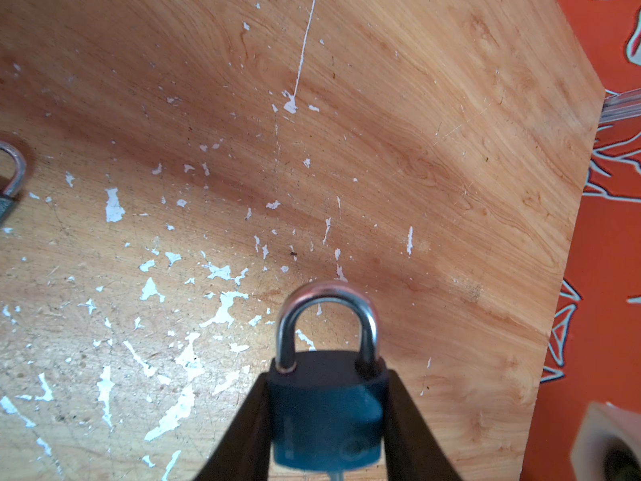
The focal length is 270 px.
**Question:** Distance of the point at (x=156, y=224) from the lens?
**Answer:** ~0.181 m

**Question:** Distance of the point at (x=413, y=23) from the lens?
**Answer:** ~0.267 m

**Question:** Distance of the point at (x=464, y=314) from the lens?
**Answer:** ~0.345 m

